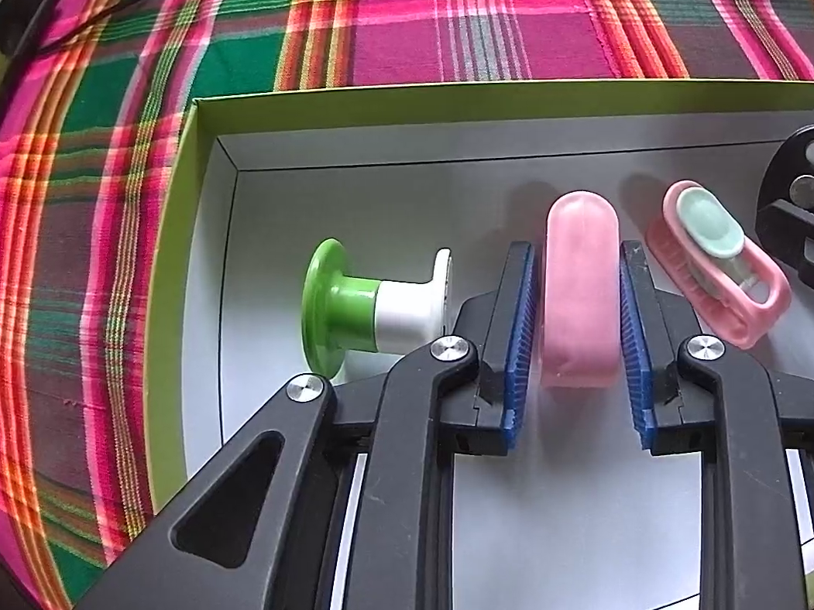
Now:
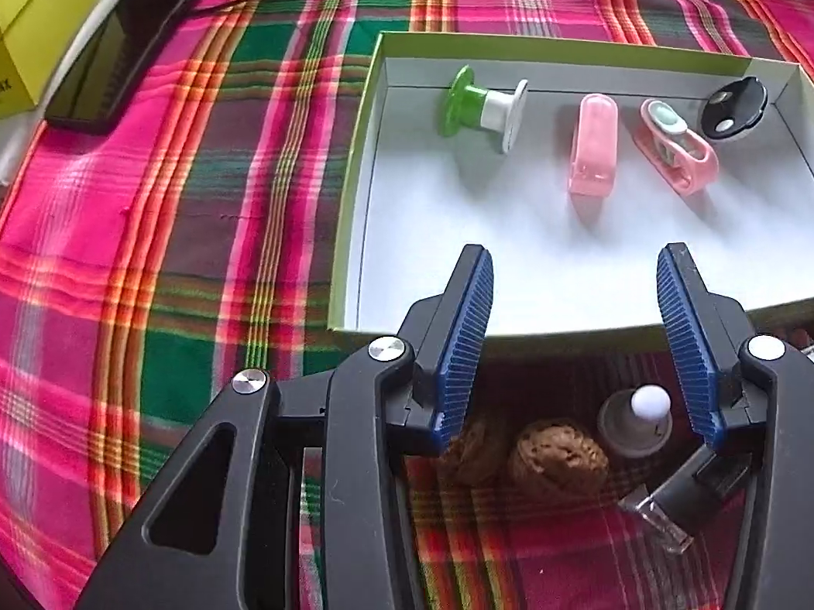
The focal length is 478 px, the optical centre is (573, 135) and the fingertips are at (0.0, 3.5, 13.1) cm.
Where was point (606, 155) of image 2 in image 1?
[600, 327]
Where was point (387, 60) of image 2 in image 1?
[221, 140]
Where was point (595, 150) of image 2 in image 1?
[579, 323]
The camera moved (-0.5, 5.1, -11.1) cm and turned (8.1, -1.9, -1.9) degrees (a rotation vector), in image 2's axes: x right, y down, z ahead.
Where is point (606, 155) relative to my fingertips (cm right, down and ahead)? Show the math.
Same point in image 1: (600, 327)
Lens distortion: small
Without the rotation = (600, 327) rotated by (-8.1, 1.9, 1.9) degrees = (610, 413)
Shift in y = 413 - 155 = 258 px
Pixels from centre = 413 - 135 = 278 px
Depth = (focal length × move down - pixels from centre × move ahead) / shift = (478 × 5.1 - 278 × (-11.1)) / 258 = (2437.8 - (-3085.8)) / 258 = 5523.6 / 258 = 21.4 cm
Right of the camera = (x - centre x) × depth / focal length = (606 - 573) × 21.4 / 478 = 1.5 cm
Down from the camera = (y - centre y) × depth / focal length = (155 - 135) × 21.4 / 478 = 0.9 cm
From the fingertips = (right, down, depth) - fingertips = (1.5, 0.9, 21.4) - (0.0, 3.5, 13.1) = (1.5, -2.6, 8.3) cm
Would the fingertips close on that exact spot? no
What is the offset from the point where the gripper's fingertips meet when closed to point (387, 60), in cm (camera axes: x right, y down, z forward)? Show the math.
Same point in image 1: (221, 140)
Lens distortion: too large to triangulate
Estimated depth ≈ 22.5 cm
Right of the camera ≈ -9.3 cm
Down from the camera ≈ -3.8 cm
From the fingertips = (right, down, depth) - fingertips = (-9.3, -3.8, 22.5) - (0.0, 3.5, 13.1) = (-9.3, -7.3, 9.4) cm
Would the fingertips close on that exact spot? no
